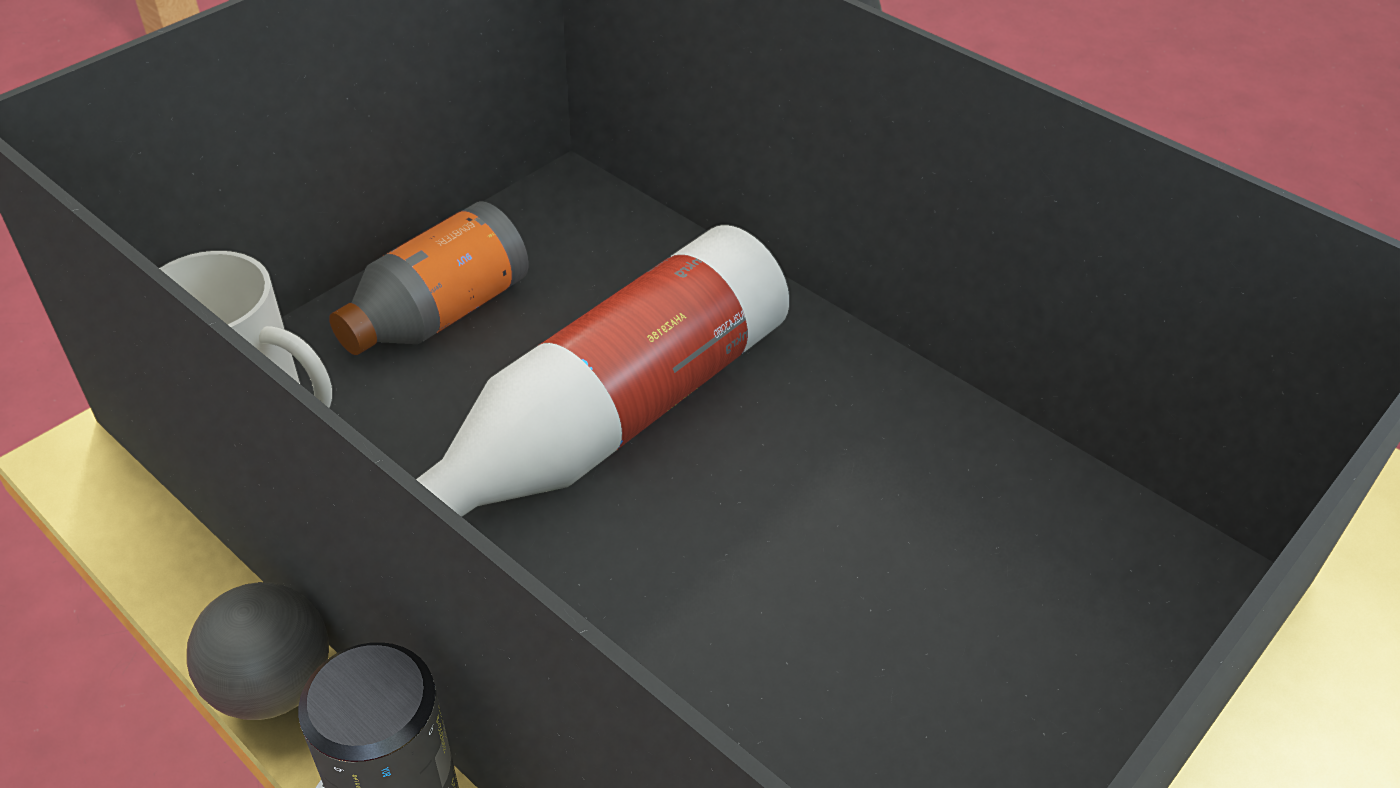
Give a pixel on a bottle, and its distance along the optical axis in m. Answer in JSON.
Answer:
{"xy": [613, 372], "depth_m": 0.719}

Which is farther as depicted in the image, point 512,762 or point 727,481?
point 727,481

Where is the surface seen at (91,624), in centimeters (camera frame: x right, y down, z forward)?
(-67.4, 25.5, 141.6)

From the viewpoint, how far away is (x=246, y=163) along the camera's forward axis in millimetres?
762

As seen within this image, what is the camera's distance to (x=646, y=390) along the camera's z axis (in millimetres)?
732

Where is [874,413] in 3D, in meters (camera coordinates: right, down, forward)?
(0.109, 0.012, 0.796)

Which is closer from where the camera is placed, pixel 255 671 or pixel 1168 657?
pixel 255 671

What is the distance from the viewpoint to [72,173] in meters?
0.680

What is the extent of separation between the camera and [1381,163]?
208.9 cm

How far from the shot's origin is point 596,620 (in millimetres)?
685

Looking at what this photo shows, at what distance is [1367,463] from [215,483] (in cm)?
53.1

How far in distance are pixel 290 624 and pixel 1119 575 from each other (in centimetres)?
44.2

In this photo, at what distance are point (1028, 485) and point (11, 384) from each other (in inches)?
56.12

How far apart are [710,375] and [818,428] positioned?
74 mm

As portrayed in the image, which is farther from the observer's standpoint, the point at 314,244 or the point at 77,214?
the point at 314,244

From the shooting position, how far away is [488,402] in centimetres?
70.4

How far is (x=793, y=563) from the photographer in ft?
2.343

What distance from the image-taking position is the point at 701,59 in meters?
0.828
